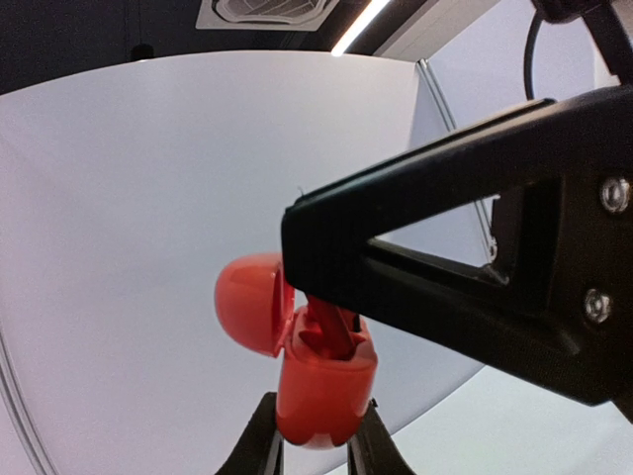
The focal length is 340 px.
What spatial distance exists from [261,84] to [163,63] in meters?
0.219

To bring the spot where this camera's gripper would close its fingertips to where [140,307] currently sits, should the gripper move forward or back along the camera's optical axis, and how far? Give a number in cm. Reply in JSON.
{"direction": "forward", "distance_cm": 42.1}

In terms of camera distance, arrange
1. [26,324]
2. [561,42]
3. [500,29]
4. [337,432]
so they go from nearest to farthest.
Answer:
[337,432], [26,324], [561,42], [500,29]

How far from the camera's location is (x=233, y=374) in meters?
0.558

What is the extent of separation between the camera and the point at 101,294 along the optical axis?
489 millimetres

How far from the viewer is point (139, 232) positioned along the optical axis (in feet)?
1.749

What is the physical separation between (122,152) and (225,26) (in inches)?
73.71

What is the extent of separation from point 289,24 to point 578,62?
2072 millimetres

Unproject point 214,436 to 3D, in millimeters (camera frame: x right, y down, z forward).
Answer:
(-182, 373, 518)

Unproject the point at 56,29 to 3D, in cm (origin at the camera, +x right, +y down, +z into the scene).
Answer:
(-159.5, -125.8, 139.6)

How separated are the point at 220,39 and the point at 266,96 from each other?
192.8cm

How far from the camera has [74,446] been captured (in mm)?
410

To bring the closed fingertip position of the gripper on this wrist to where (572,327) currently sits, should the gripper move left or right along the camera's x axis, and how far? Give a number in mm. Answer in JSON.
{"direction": "right", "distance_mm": 50}

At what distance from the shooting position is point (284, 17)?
201.7 centimetres

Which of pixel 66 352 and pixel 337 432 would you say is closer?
pixel 337 432

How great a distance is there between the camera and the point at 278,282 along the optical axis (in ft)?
0.241

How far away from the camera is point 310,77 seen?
742mm

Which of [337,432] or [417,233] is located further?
[417,233]

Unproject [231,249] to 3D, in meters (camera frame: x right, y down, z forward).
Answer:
(-0.149, 0.032, 0.598)

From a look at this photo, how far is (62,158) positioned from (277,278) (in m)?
0.633

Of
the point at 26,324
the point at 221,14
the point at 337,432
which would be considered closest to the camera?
the point at 337,432

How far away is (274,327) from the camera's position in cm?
7.2

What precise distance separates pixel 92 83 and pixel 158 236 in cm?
34.4

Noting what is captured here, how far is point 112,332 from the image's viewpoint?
48.5 cm

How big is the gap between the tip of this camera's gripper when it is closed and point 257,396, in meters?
0.547

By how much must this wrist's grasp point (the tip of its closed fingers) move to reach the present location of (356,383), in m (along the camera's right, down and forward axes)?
(0.008, -0.023, -0.031)

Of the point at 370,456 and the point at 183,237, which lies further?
the point at 183,237
